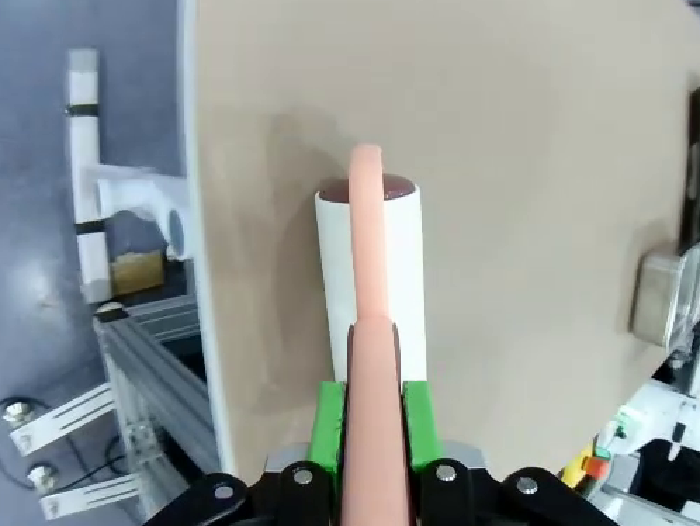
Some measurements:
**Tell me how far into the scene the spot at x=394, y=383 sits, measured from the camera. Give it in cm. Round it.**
Around 14 cm.

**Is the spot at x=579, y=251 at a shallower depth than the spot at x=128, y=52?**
Yes.

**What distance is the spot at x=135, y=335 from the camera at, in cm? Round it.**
Around 81 cm.

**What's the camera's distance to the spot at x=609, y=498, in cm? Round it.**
Around 118 cm.

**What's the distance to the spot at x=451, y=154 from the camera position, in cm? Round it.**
Around 29 cm.

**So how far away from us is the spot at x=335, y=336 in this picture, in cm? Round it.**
Around 22 cm.

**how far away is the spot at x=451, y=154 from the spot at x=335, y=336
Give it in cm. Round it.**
Around 13 cm.

